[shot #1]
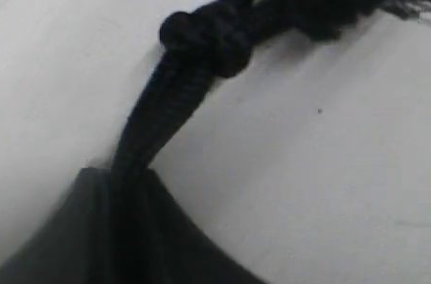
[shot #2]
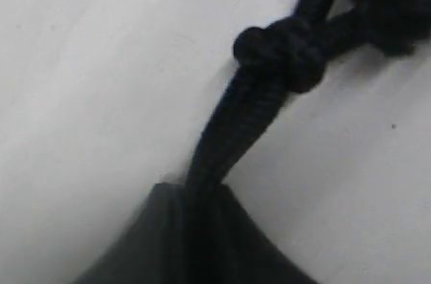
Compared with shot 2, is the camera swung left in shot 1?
No
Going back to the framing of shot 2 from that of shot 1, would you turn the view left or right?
Left
